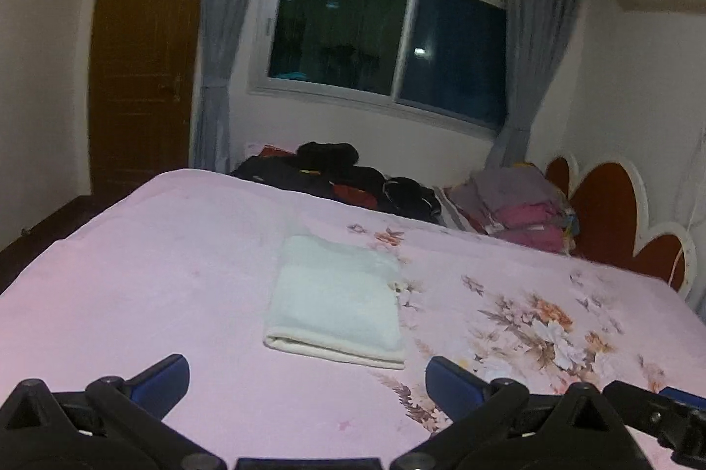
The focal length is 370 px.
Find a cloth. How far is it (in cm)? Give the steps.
Position in the image: (332, 307)
Opposite edges: (274, 289), (397, 312)
Apparent span = √((397 − 274)² + (312 − 289)²) = 125 px
Physical span ≈ 19.1 cm
Depth = focal length × physical span ÷ apparent span = 370 × 19.1 ÷ 125 = 56.5 cm
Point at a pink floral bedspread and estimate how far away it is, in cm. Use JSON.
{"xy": [175, 270], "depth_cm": 54.0}
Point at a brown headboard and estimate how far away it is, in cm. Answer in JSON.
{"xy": [607, 199], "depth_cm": 141.7}
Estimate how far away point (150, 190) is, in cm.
76.5
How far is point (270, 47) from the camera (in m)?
1.940
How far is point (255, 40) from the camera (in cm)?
189.0
